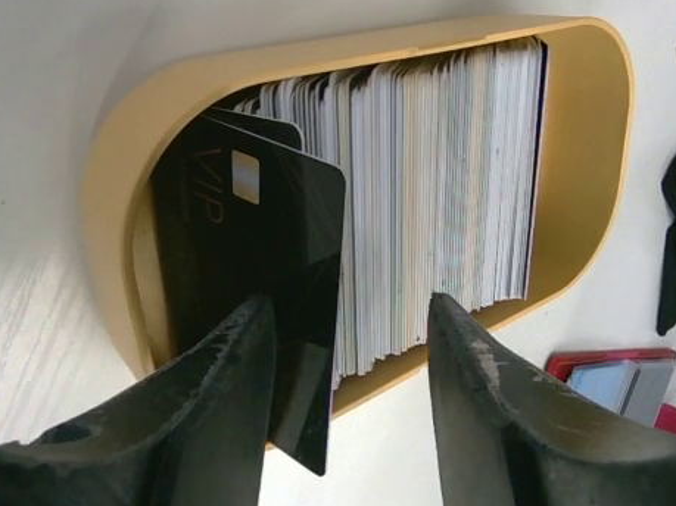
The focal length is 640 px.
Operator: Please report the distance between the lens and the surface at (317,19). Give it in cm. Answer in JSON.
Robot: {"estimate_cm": 18.9}
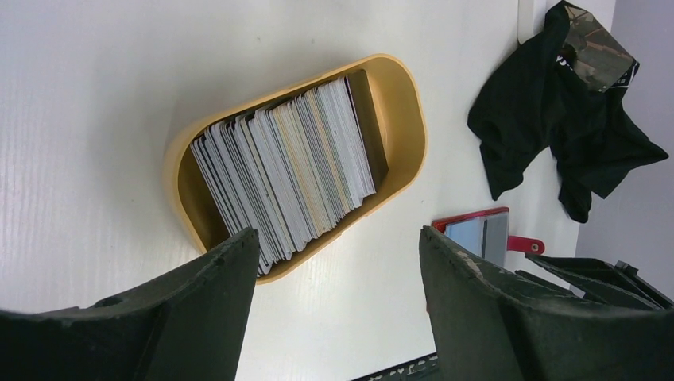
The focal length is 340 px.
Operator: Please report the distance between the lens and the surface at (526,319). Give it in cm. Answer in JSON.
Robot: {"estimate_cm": 6.2}
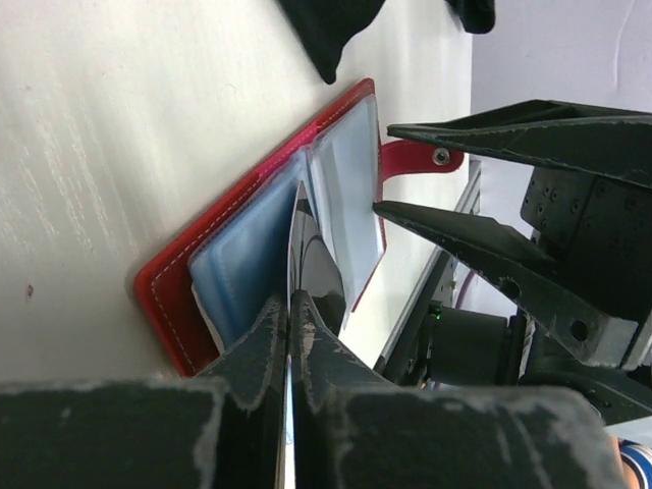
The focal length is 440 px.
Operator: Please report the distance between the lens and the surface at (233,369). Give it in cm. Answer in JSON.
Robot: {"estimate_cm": 8.1}
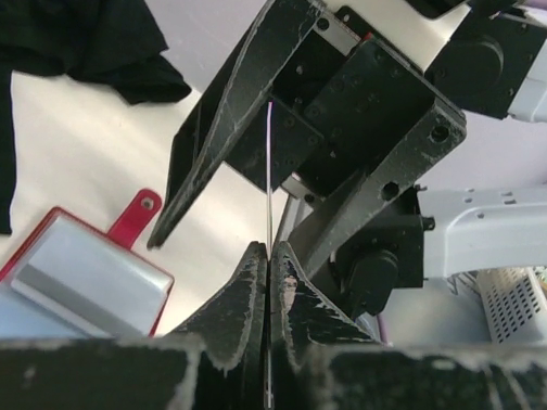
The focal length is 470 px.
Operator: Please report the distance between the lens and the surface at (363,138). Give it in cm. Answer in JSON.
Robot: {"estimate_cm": 22.4}
